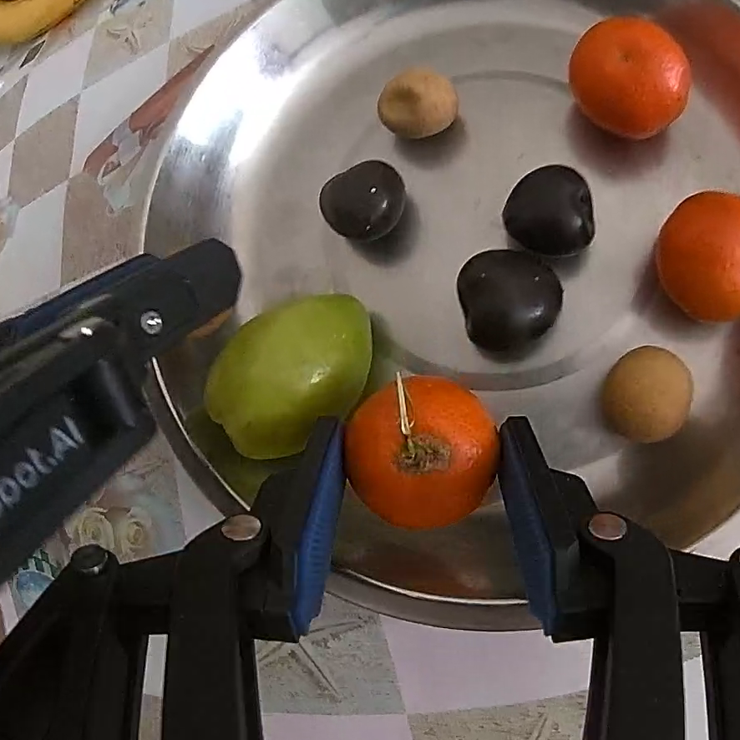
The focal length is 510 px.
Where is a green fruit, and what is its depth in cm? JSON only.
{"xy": [296, 365], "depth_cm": 12.6}
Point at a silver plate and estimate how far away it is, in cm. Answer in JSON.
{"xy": [491, 2], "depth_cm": 17.6}
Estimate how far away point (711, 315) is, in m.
0.122
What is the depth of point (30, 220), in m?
0.219
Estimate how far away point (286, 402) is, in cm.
12.5
